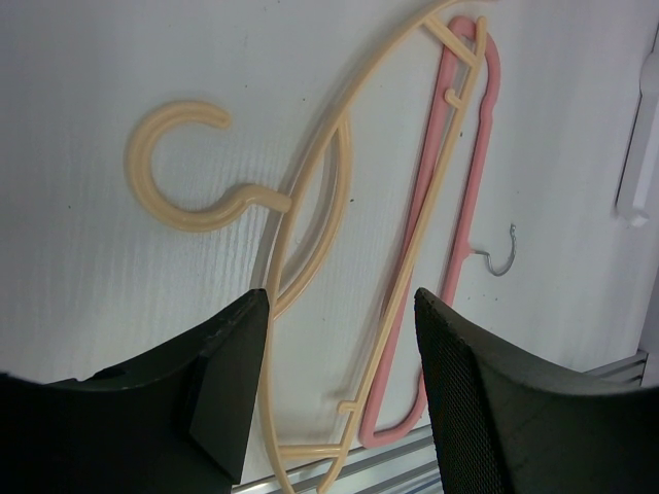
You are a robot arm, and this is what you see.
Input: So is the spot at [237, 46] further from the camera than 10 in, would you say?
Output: No
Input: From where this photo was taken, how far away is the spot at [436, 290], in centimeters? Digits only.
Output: 33.8
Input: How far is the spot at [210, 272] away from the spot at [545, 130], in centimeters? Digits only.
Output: 34.3
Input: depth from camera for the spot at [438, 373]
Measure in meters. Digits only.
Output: 0.112
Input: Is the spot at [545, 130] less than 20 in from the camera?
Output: Yes
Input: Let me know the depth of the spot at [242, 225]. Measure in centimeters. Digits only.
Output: 22.8
